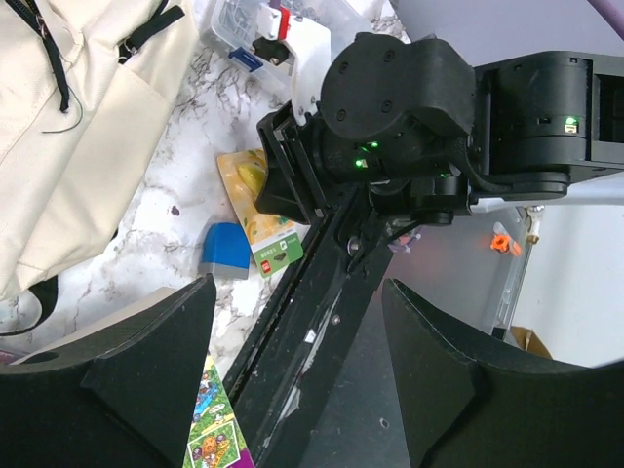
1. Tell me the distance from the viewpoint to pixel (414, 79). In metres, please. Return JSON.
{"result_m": 0.187}
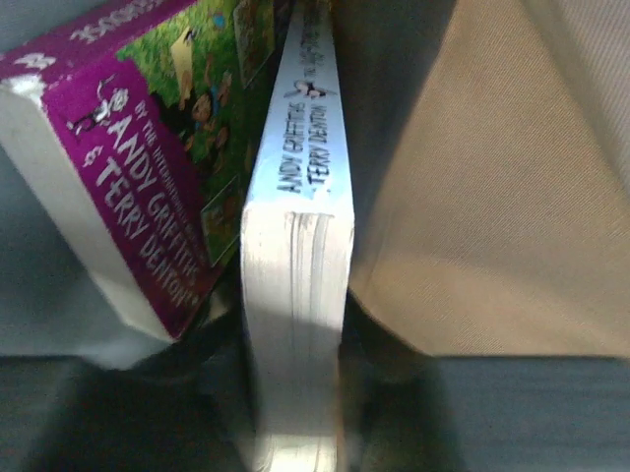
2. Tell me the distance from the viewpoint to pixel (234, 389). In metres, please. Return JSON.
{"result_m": 0.086}
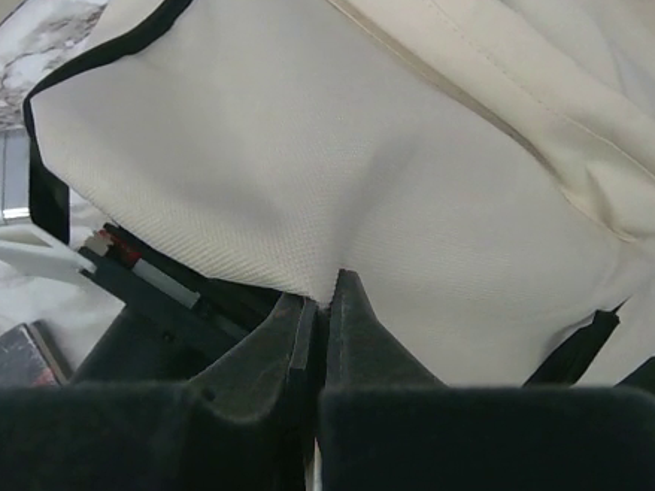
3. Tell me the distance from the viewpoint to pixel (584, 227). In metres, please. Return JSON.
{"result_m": 0.268}
